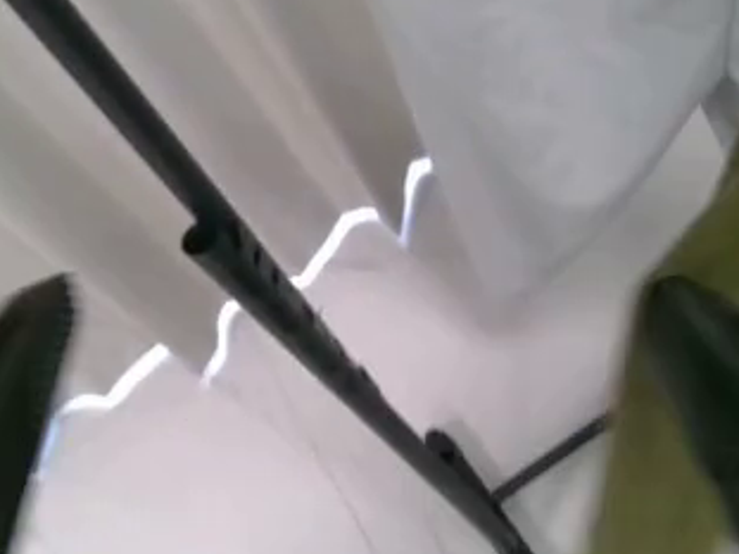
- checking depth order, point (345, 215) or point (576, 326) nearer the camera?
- Point (576, 326) is in front.
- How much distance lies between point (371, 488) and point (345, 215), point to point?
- 0.496 m
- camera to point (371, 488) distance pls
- Maybe 1.140 m.
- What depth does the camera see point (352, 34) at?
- Maybe 1.119 m.
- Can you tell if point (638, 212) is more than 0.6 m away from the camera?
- yes
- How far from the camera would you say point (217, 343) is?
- 1.387 m.
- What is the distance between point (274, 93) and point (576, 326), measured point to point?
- It's about 0.561 m.
